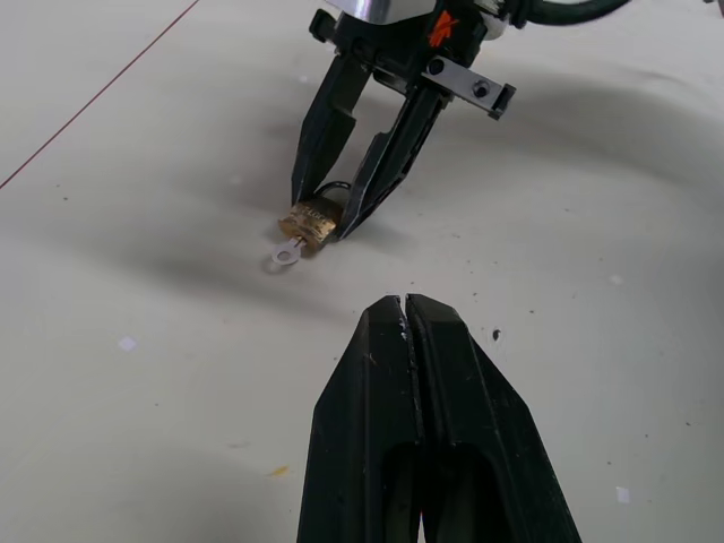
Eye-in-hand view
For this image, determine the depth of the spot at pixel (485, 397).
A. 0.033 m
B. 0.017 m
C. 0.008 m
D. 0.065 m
D.
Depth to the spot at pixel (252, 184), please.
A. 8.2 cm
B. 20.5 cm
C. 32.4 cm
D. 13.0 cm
B.
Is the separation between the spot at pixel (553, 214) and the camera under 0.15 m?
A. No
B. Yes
A.
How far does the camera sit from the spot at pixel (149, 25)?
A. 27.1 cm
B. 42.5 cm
A.
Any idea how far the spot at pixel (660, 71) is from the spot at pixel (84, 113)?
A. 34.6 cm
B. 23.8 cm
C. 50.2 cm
A.
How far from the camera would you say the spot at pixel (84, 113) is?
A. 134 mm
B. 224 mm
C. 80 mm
B.
